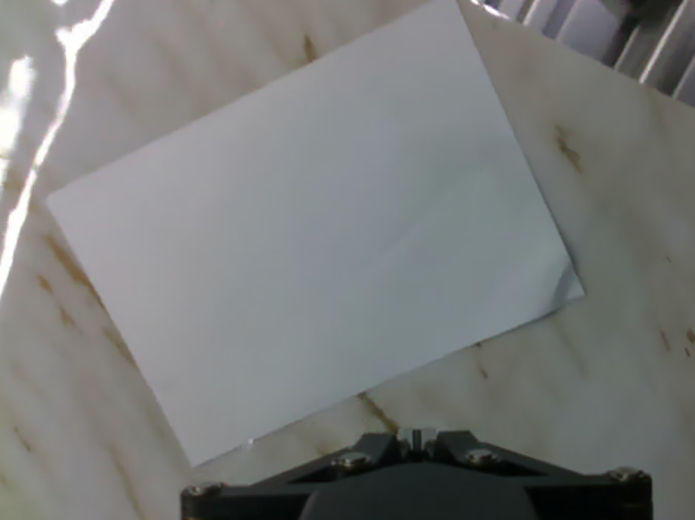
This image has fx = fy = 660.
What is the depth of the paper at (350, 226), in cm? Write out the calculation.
Actual span ≈ 29.4 cm
Opposite edges: (127, 340), (517, 143)
Span in pixels = sqrt((517 - 127)^2 + (340 - 143)^2) = 437 px
Distance = focal length * actual span / span in pixels = 660 * 29.4 / 437 = 44.4 cm
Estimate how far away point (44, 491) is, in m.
0.482
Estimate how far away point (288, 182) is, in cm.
43.1
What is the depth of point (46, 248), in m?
0.449
